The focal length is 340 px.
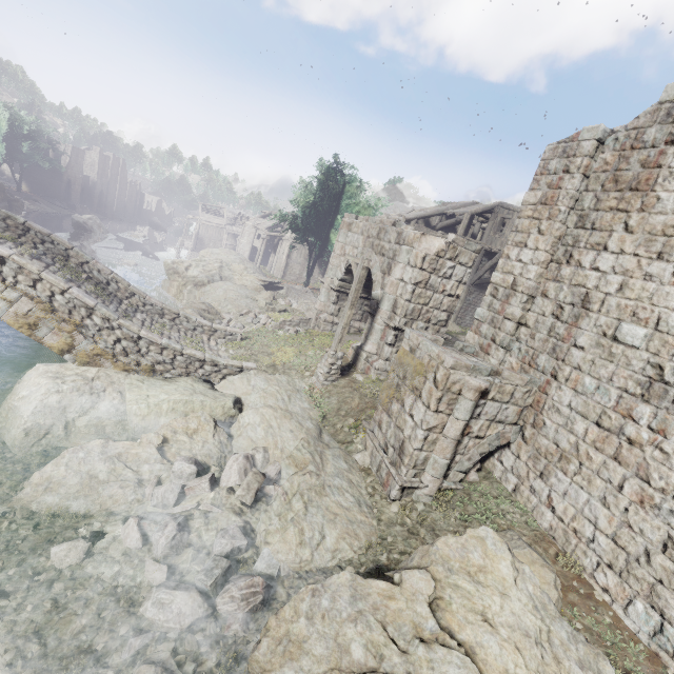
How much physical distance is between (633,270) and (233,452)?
1014 cm

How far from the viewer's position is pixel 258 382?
11.9m

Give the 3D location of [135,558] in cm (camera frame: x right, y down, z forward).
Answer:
(-370, 407, 619)

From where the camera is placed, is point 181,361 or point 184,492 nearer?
point 184,492

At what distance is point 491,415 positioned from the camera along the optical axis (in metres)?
7.85

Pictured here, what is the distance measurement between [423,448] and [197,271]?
79.0ft

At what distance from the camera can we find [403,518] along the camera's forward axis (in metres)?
7.55

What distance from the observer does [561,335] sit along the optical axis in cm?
770

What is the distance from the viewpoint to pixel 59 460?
738 cm

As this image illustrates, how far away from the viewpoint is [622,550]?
596cm

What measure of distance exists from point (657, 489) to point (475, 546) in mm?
3643

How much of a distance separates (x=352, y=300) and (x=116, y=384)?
7941mm

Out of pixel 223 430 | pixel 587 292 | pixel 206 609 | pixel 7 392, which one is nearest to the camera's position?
pixel 206 609

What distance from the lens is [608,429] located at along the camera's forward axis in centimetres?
659

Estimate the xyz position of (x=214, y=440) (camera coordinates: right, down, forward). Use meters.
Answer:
(-3.33, 2.82, 9.16)

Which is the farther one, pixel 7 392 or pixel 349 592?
pixel 7 392

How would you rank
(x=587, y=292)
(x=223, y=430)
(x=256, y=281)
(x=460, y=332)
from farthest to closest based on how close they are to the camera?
(x=256, y=281) > (x=460, y=332) > (x=223, y=430) > (x=587, y=292)

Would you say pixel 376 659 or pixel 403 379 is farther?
pixel 403 379

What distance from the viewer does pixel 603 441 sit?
21.7ft

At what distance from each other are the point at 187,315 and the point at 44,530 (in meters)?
9.58

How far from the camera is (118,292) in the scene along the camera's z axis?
13484 mm

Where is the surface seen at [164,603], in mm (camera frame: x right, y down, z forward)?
(-2732, 4236, 5348)

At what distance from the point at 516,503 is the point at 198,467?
7.49 metres
